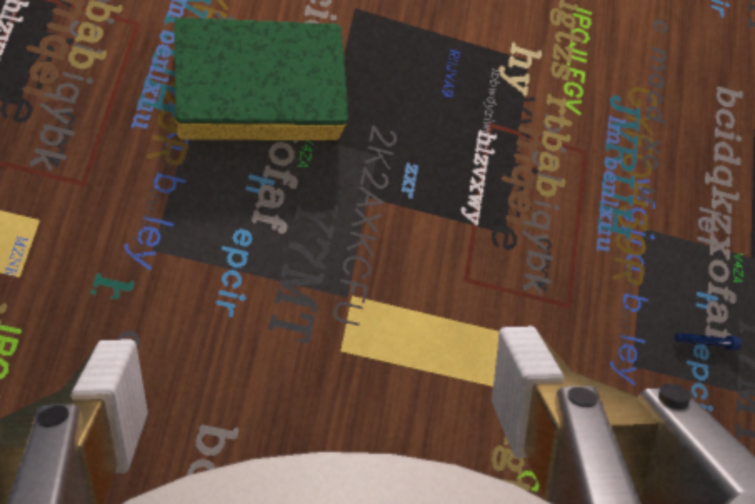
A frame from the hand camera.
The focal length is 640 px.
Q: what sideways move puts the gripper in line with the bolt (inches)? Tell me briefly.
A: About 10.3 inches to the right, I think.
Q: side-to-side offset of the sponge from fingertips
(in inches) Answer in a sentence.
A: It comes to 1.2 inches to the left.
Q: How far away along the pointing direction is the bolt from the gripper fingertips (inches)? Tell me briefly.
A: 9.0 inches.
Q: How far forward must the end effector still travel before its fingertips come level with the sponge (inches)? Tell me briefly.
A: About 10.4 inches.
Q: What's the along-axis gap between the gripper tips and the point at (x=519, y=154) (inches)? Tell me briefly.
A: Roughly 11.6 inches.
